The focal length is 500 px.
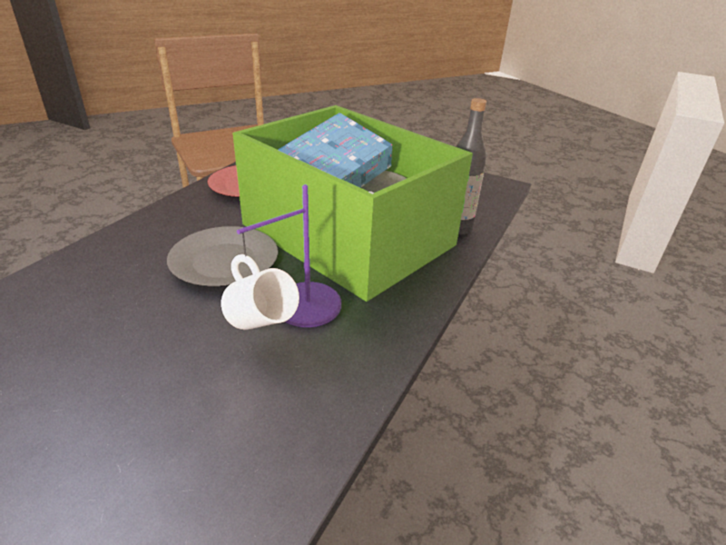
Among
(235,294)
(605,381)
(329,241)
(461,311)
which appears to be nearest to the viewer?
(235,294)

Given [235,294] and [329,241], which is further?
[329,241]

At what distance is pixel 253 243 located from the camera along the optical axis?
1.086m

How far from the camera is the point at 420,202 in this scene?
0.943m

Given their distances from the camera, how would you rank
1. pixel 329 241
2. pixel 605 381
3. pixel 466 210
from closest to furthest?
pixel 329 241 → pixel 466 210 → pixel 605 381

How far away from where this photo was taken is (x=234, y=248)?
1.077m

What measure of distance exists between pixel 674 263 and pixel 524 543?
67.01 inches

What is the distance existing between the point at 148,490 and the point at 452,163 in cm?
74.3

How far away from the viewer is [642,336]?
192.6 centimetres

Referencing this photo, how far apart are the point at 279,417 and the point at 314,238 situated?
1.266 feet

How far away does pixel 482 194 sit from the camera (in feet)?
4.444

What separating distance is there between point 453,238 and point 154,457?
0.732 metres

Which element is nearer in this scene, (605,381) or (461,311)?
(605,381)

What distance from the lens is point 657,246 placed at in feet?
7.271

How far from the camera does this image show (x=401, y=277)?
3.329 feet

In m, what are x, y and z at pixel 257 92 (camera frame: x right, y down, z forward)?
(-0.474, -0.808, 2.229)

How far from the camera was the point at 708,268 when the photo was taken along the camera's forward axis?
2.343m

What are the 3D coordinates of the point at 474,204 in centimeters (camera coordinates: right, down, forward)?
(25.5, -15.5, 113.9)

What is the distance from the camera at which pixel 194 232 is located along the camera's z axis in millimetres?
1129

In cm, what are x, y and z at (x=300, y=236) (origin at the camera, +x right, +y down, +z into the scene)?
(-12.8, -7.4, 102.2)

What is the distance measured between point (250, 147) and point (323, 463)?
0.646m

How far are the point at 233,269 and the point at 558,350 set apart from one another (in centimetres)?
143.5
